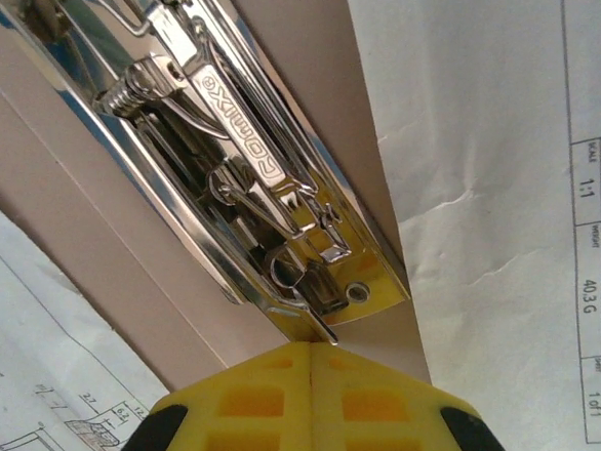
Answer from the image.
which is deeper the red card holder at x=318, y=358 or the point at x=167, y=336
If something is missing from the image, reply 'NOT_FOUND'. NOT_FOUND
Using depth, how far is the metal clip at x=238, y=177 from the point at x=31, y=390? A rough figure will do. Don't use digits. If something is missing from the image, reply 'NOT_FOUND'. Four inches.
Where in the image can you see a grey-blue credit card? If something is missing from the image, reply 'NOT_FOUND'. NOT_FOUND
